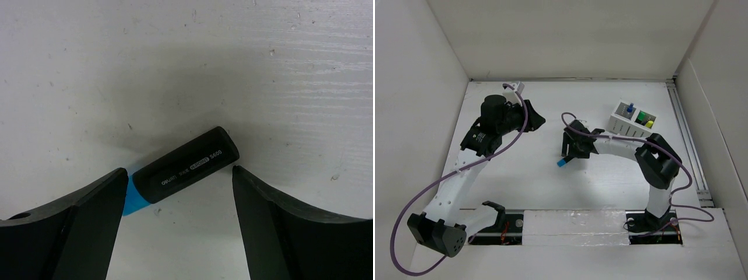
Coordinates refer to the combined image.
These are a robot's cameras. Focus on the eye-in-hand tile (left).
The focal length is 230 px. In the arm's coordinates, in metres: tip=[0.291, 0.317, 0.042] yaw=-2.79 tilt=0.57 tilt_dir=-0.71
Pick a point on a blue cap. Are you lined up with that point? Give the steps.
Blue cap: pixel (134, 202)
Spot straight below the gripper: (179, 171)
Gap right in the picture ≈ -0.035 m
Gap up in the picture ≈ -0.029 m
Picture right, in the arm's axes = (cos(yaw), sin(yaw)) = (cos(-2.79), sin(-2.79)) = (-0.939, -0.344)
Picture up, in the arm's axes = (-sin(yaw), cos(yaw)) = (0.344, -0.939)
Move = gap right × picture right + gap up × picture up = -0.035 × (-0.939, -0.344) + (-0.029) × (0.344, -0.939) = (0.023, 0.039) m
Goal = tip + move = (0.291, 0.317) + (0.023, 0.039) = (0.314, 0.356) m
Distance to move = √(0.023² + 0.039²) = 0.045 m
Lined up (within 0.02 m)? 0.045 ≥ 0.02, so no
